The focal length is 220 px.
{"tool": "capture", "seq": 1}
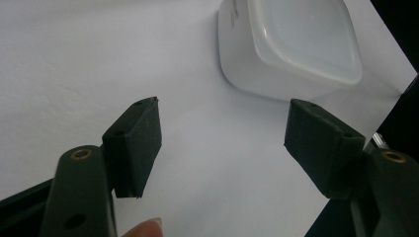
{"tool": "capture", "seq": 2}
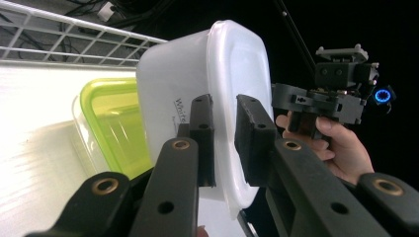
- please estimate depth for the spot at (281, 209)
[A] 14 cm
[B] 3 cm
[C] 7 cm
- [C] 7 cm
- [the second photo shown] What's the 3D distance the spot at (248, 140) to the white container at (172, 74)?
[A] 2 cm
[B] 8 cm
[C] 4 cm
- [B] 8 cm
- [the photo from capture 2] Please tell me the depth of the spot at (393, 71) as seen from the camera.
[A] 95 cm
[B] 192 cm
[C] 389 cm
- [A] 95 cm
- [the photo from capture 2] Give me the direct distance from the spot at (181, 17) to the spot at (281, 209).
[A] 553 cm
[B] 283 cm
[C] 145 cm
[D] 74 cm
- [C] 145 cm
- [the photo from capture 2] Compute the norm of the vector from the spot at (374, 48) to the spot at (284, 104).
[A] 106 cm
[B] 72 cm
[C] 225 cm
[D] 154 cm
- [A] 106 cm
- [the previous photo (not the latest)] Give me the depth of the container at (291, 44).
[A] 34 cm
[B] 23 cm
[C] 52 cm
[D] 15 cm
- [D] 15 cm
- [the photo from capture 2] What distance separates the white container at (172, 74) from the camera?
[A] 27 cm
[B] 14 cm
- [B] 14 cm
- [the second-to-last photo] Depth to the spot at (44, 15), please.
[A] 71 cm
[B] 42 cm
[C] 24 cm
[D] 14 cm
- [D] 14 cm
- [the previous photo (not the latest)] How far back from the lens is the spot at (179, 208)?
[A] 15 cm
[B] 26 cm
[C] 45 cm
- [A] 15 cm
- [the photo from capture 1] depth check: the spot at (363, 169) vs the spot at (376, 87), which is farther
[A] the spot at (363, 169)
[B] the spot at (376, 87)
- [B] the spot at (376, 87)
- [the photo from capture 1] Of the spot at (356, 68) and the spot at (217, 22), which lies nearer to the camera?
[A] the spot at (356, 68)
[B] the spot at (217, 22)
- [A] the spot at (356, 68)
